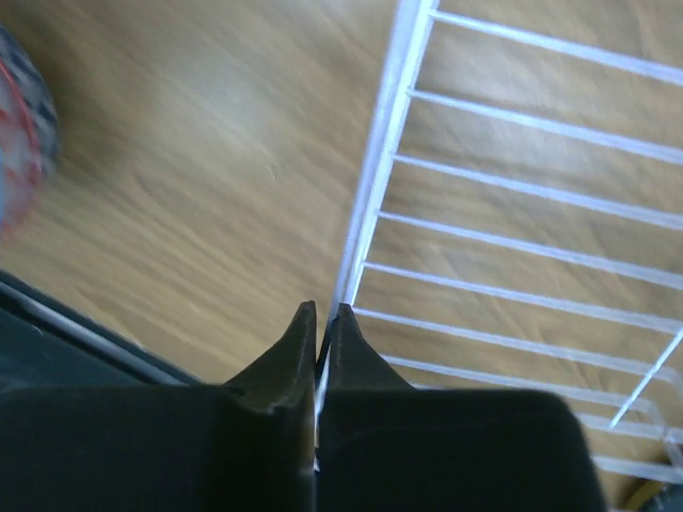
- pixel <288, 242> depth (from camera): 24.4 centimetres
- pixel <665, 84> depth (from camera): 19.9 centimetres
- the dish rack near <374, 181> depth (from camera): 22.6 centimetres
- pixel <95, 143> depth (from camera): 21.8 centimetres
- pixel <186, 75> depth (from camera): 20.2 centimetres
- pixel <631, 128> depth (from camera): 20.9 centimetres
